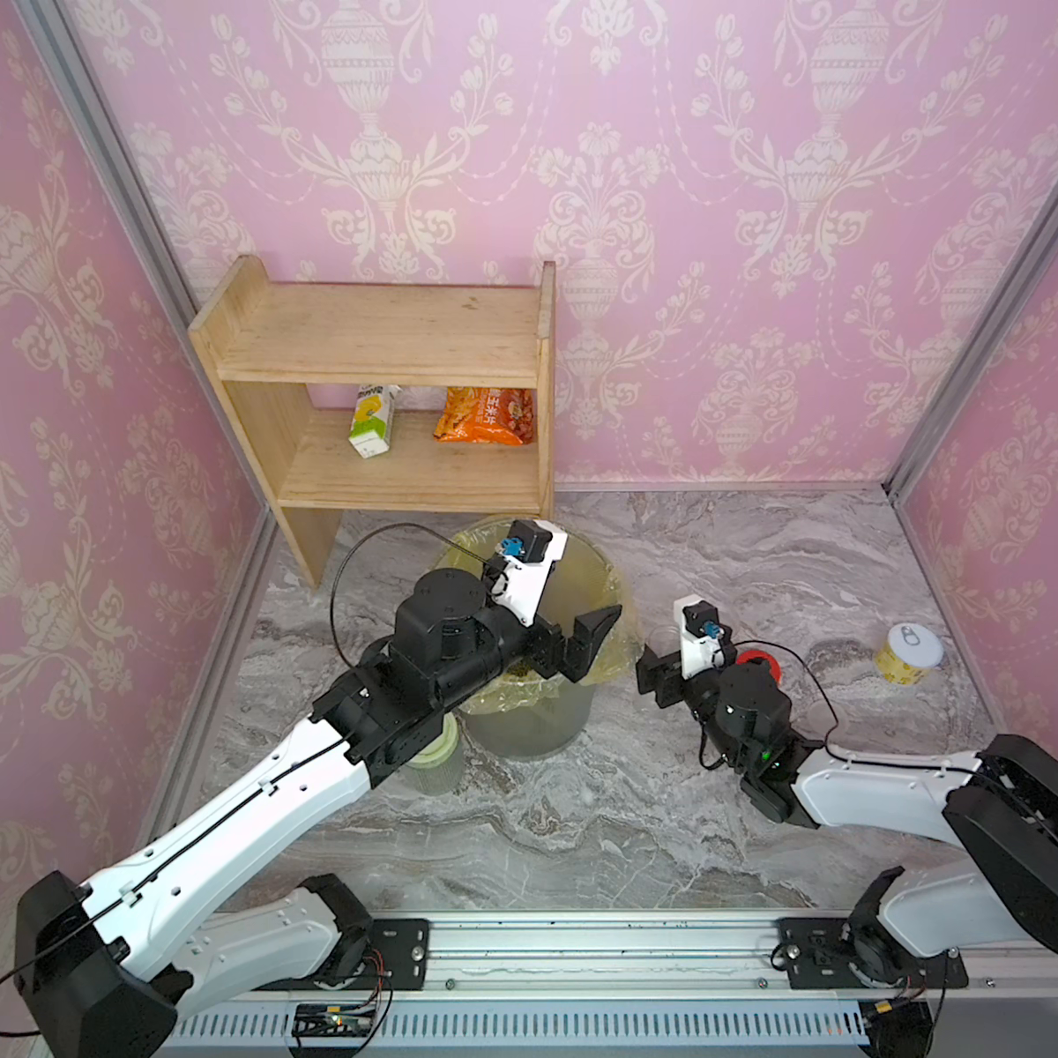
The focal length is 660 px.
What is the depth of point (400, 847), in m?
0.83
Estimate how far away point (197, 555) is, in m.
1.04
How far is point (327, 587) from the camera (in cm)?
109.1
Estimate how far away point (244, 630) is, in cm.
106.1
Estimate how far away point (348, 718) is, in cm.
50.5
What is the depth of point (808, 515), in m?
1.20
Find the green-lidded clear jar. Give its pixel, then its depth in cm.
(438, 769), 76.3 cm
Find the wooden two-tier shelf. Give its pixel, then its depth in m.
(300, 458), 0.979 m
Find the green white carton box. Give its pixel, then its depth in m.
(370, 433), 0.941 m
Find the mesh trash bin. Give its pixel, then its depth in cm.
(527, 711), 67.6 cm
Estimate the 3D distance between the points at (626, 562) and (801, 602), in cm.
29.3
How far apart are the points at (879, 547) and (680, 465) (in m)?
0.37
